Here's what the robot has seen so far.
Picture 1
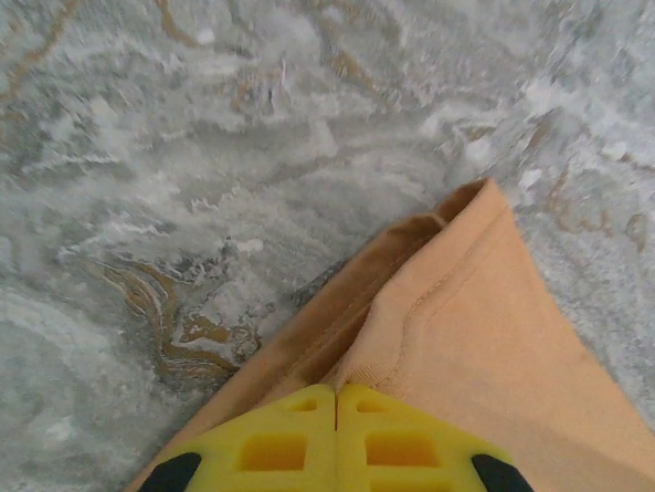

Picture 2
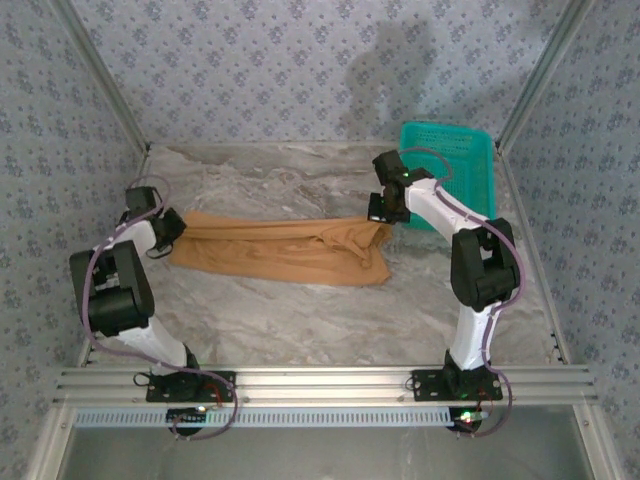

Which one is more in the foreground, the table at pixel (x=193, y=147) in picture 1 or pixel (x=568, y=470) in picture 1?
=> the table at pixel (x=193, y=147) in picture 1
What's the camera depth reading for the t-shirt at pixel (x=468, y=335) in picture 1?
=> 14.4cm
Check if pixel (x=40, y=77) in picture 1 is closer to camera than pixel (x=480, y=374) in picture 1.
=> yes
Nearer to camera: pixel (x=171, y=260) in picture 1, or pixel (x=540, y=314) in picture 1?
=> pixel (x=171, y=260) in picture 1
